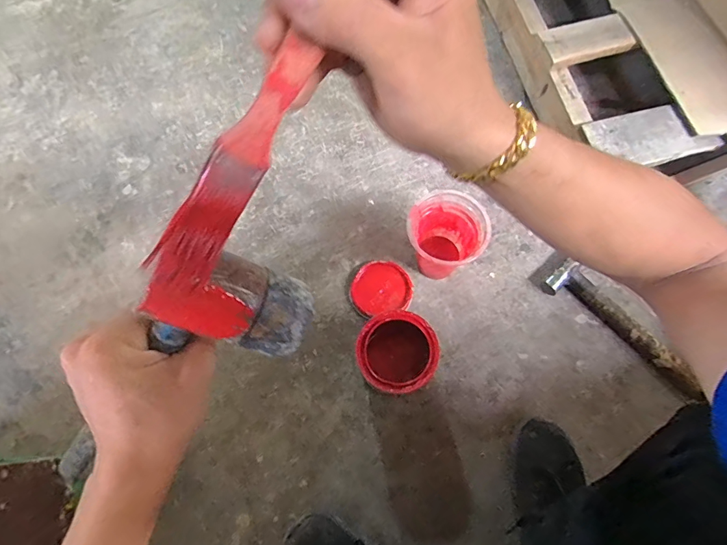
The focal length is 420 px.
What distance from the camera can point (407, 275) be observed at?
700 mm

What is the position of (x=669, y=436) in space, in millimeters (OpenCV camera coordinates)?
(218, 116, 298)

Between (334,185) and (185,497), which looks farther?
(334,185)

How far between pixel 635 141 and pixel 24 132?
1.081 metres

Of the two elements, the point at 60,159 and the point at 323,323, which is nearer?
the point at 323,323

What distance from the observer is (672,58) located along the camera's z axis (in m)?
0.671

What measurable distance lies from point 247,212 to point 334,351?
29.6 centimetres

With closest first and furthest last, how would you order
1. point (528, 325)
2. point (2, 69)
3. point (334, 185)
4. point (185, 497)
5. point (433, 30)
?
1. point (433, 30)
2. point (185, 497)
3. point (528, 325)
4. point (334, 185)
5. point (2, 69)

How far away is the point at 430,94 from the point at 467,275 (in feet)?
1.820

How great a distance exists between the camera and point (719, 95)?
0.656 metres

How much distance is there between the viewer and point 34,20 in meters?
0.913

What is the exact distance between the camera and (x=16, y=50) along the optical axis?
2.906 ft

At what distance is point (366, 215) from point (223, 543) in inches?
21.06

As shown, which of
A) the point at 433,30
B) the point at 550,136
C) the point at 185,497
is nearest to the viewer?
the point at 433,30

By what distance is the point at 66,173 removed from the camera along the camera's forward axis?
78.6cm

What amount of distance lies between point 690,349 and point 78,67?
1.093m

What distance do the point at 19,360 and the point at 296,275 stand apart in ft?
1.470

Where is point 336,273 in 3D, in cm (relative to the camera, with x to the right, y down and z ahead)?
(-4.5, 0.1, 71.4)

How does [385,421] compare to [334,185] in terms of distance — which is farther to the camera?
[334,185]

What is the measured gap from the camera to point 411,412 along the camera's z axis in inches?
25.06

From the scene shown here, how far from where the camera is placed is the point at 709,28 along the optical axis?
27.96 inches

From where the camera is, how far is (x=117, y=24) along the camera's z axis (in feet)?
2.937

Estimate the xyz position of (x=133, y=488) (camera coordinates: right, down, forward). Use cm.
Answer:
(-12.2, 11.5, 22.9)
